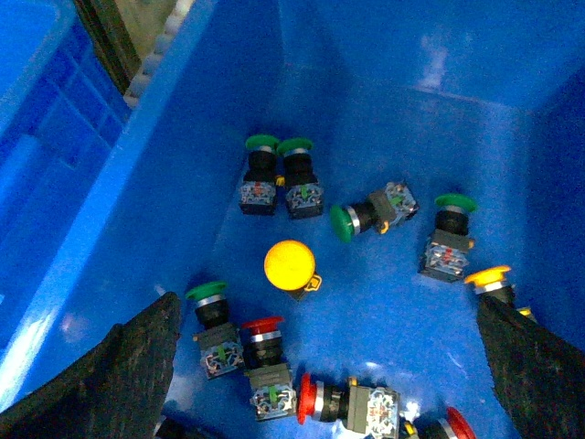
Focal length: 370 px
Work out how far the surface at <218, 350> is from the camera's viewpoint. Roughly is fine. 29 centimetres.
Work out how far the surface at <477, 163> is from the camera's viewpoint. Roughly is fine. 38 centimetres.
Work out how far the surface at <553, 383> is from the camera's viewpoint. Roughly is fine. 7 centimetres.
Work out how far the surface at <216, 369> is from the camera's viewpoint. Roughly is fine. 28 centimetres.
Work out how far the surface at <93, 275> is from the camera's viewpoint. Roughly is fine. 19 centimetres.
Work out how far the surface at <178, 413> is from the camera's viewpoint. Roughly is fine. 29 centimetres.
